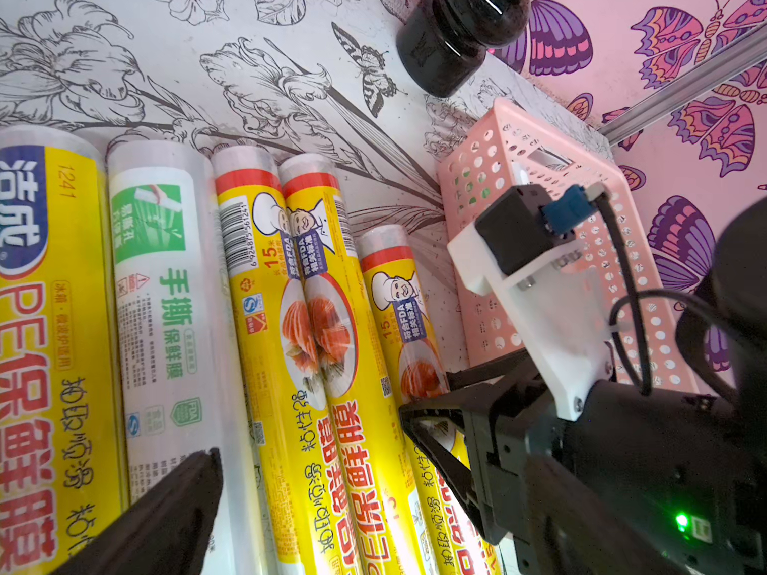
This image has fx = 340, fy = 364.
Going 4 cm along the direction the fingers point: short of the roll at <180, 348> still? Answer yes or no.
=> Yes.
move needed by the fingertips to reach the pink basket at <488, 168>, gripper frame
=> 10 cm right / 4 cm up / 24 cm forward.
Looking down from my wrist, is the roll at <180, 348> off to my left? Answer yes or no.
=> Yes.
